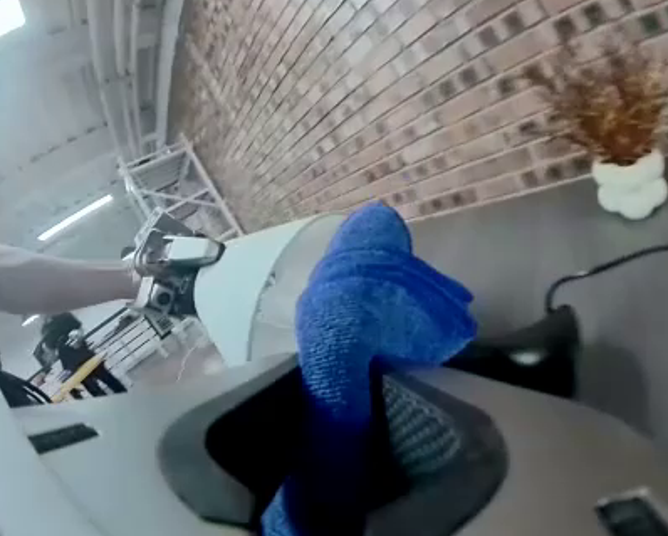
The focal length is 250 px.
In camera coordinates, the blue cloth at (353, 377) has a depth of 9.7 cm.
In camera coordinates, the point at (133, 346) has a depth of 355.5 cm.
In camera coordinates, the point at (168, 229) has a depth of 32.3 cm.
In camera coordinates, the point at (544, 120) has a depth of 42.6 cm.
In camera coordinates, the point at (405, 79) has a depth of 57.9 cm.
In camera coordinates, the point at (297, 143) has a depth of 104.2 cm.
